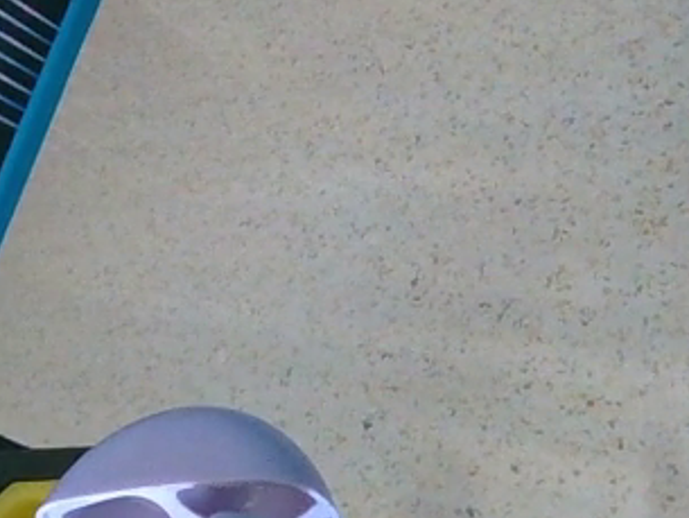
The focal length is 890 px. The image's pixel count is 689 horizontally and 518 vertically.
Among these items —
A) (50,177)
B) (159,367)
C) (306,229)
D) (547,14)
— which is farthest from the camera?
(50,177)

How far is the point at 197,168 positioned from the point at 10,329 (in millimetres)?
221

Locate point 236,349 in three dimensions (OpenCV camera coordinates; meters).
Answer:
(-0.063, 0.052, 0.505)

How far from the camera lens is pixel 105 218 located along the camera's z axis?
656 millimetres

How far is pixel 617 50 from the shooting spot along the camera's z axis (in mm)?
420

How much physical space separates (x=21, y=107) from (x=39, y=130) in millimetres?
45

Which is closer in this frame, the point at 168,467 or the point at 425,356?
the point at 168,467

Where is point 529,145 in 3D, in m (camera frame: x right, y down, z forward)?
(0.087, -0.053, 0.430)

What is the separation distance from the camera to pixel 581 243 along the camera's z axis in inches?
15.41

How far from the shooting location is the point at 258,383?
1.585ft

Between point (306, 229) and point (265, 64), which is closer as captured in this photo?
point (306, 229)

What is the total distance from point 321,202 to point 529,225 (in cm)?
13.8

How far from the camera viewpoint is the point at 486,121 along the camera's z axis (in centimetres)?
45.4

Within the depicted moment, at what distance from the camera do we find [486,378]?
39.4 cm

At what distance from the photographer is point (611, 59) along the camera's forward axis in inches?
16.57

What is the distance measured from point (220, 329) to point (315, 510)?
0.410m

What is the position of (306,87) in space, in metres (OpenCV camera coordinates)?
(-0.025, -0.108, 0.561)

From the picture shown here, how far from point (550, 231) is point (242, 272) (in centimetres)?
19.8

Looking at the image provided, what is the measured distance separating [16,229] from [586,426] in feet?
1.808

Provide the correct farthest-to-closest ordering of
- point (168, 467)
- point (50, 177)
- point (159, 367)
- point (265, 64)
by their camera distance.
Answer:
point (50, 177) → point (265, 64) → point (159, 367) → point (168, 467)

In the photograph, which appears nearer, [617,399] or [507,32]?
[617,399]

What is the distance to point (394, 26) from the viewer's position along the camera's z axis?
0.529m

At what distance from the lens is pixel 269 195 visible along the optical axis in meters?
0.542
